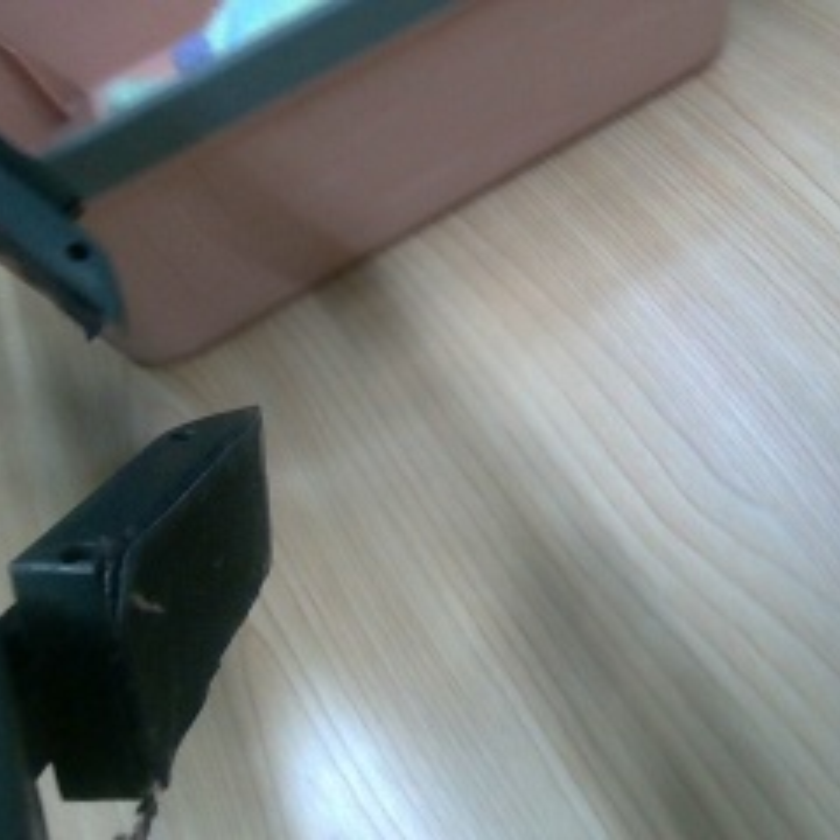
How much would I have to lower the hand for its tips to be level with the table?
3.5 inches
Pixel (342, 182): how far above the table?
1.4 inches
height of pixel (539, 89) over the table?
1.2 inches
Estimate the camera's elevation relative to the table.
7.5 inches
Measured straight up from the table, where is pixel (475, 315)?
0.0 inches
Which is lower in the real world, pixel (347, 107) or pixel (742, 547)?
pixel (742, 547)
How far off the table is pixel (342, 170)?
1.6 inches
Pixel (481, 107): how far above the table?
1.4 inches
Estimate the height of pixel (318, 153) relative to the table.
2.0 inches
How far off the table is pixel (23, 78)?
0.9 inches
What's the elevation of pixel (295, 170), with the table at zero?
1.9 inches
